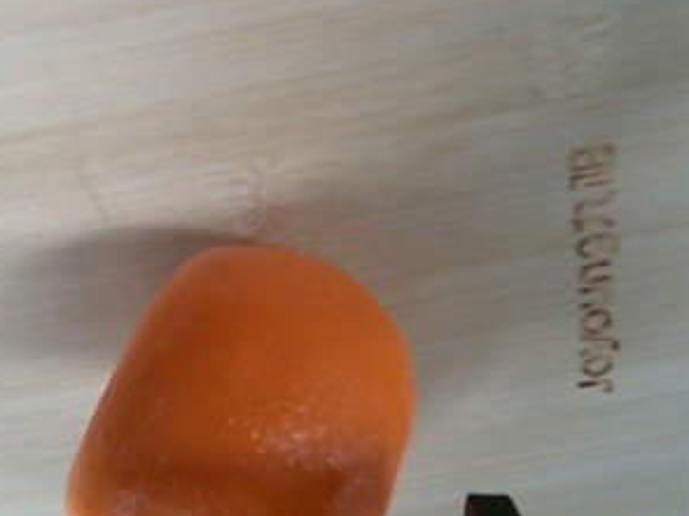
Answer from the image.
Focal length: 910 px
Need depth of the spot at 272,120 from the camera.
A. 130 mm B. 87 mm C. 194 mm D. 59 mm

C. 194 mm

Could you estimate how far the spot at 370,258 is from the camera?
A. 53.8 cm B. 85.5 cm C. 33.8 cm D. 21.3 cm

D. 21.3 cm

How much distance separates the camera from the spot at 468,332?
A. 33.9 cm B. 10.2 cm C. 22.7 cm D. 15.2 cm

C. 22.7 cm

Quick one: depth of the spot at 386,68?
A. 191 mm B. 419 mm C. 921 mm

A. 191 mm

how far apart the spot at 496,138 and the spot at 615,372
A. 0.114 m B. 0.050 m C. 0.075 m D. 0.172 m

C. 0.075 m

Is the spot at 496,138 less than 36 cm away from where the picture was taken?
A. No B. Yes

B. Yes

